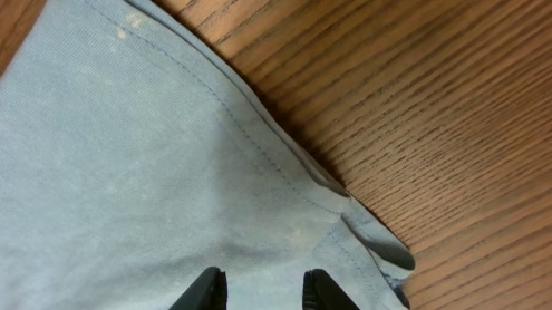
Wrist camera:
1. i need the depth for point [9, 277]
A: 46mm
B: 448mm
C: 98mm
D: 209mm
D: 209mm
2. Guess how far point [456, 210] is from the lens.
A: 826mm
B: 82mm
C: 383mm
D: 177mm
D: 177mm
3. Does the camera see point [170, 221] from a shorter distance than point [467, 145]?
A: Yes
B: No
B: No
